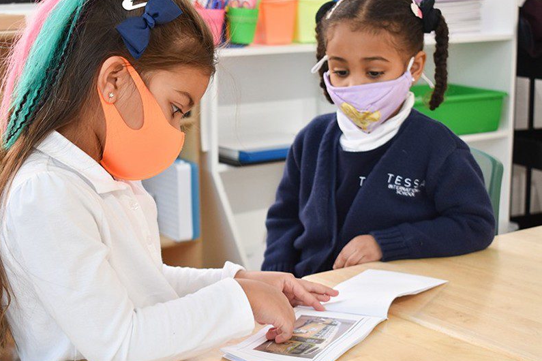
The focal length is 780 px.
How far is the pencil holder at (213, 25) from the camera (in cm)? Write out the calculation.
Endpoints: (200, 7), (219, 46)
True span: about 13.7 cm
Span in the image = sqrt((219 - 200)^2 + (46 - 7)^2) = 43 px
Depth = focal length * true span / span in the image = 780 * 13.7 / 43 = 248.5 cm
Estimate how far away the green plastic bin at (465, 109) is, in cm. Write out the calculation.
Endpoints: (414, 103), (502, 116)
True span: about 34.8 cm
Span in the image = sqrt((502 - 414)^2 + (116 - 103)^2) = 89 px
Depth = focal length * true span / span in the image = 780 * 34.8 / 89 = 305.0 cm
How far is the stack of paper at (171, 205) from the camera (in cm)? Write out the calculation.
Endpoints: (177, 158), (177, 242)
True span: about 27.5 cm
Span in the image = 242 - 158 = 84 px
Depth = focal length * true span / span in the image = 780 * 27.5 / 84 = 255.4 cm
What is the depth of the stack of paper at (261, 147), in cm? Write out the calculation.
Endpoints: (218, 153), (290, 146)
True span: about 24.6 cm
Span in the image = sqrt((290 - 218)^2 + (153 - 146)^2) = 72 px
Depth = focal length * true span / span in the image = 780 * 24.6 / 72 = 266.5 cm
